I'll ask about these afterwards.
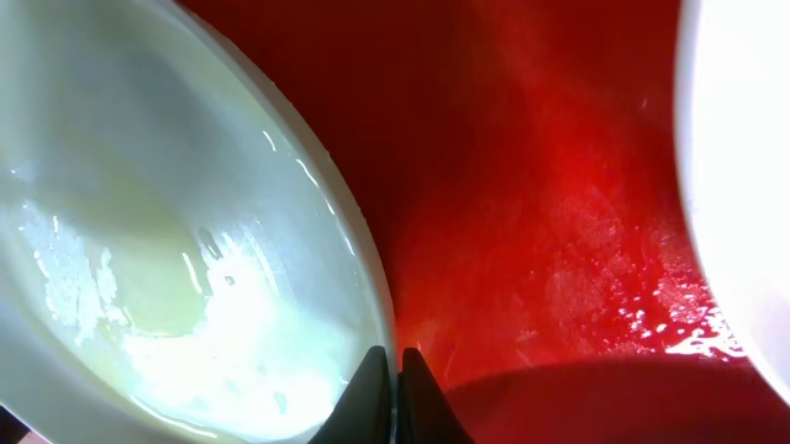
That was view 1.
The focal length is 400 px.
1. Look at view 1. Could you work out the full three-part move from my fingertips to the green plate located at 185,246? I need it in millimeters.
61 left, 14 up and 33 forward
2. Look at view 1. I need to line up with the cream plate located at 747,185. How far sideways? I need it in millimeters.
58 right
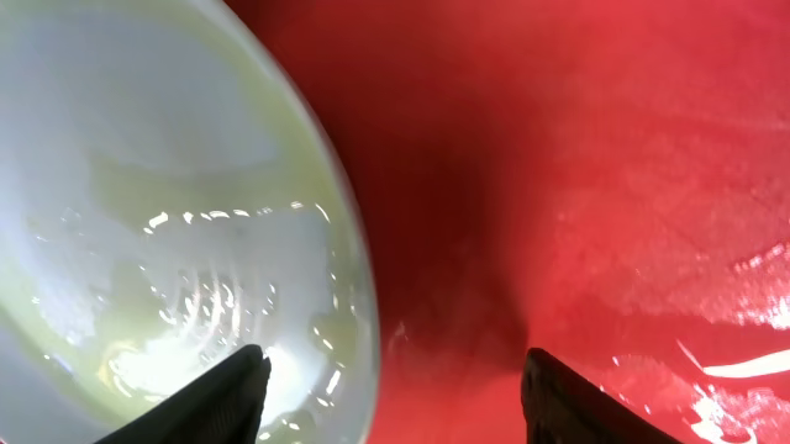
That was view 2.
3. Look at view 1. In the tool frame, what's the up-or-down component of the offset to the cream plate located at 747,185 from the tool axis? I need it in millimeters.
49 up
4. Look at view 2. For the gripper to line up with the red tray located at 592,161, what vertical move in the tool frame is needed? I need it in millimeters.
48 up
